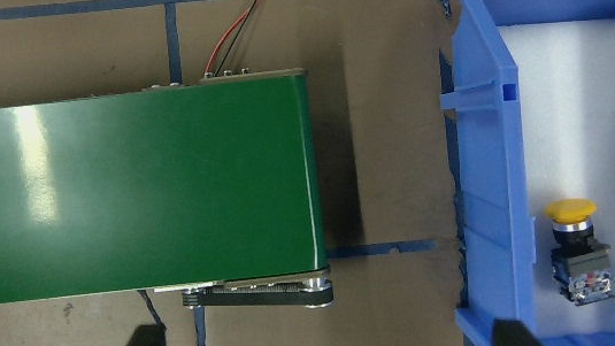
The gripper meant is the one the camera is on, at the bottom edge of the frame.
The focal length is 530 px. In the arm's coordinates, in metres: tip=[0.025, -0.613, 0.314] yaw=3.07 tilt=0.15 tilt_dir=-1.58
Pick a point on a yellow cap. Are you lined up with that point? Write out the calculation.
Yellow cap: pixel (566, 210)
Going straight down, the gripper lands at: (307, 230)
Error right in the image: about 0.202 m
Error up in the image: about 0.010 m
Image right, in the arm's axes = (cos(yaw), sin(yaw)) = (cos(3.07), sin(3.07)) = (-0.997, 0.072)
Image up, in the arm's axes = (-sin(yaw), cos(yaw)) = (-0.072, -0.997)
Move = error right * image right + error up * image up = 0.202 * (-0.997, 0.072) + 0.010 * (-0.072, -0.997) = (-0.202, 0.005) m
Goal = tip + move = (0.025, -0.613) + (-0.202, 0.005) = (-0.177, -0.608) m
Distance to move = sqrt((-0.202)^2 + 0.005^2) = 0.202 m
Lined up (within 0.02 m)? 0.202 >= 0.02, so no
